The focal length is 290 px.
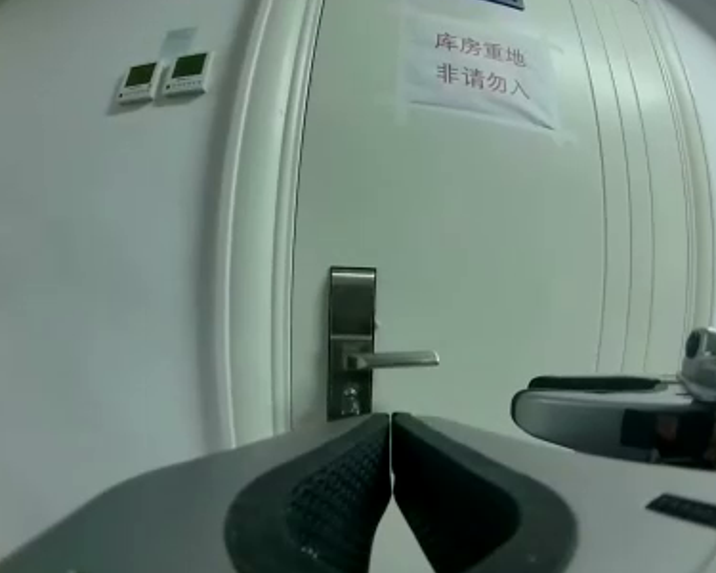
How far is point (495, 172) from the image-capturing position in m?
0.422

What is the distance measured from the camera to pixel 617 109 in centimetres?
41.6

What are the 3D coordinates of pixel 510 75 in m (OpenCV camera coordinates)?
(0.278, -0.394, 0.416)

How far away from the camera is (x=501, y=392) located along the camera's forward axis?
0.431 metres

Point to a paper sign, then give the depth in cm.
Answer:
(478, 75), 41.5 cm

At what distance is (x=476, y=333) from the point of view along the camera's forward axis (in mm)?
429

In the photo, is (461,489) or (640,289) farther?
(640,289)

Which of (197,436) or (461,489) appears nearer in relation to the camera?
(461,489)

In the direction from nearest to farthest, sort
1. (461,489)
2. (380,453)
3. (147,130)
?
(461,489), (380,453), (147,130)

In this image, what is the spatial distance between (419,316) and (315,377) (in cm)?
18.2

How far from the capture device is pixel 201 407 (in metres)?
0.424

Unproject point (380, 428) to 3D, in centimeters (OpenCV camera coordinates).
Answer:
(0.8, 5.0, 9.6)

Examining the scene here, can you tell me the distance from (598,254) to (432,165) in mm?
353

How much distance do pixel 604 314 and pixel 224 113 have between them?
762 millimetres

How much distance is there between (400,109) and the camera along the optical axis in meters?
0.419

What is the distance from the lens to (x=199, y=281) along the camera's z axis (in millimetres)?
420

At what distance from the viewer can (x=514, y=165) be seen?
422mm

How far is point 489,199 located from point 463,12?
1.321 ft
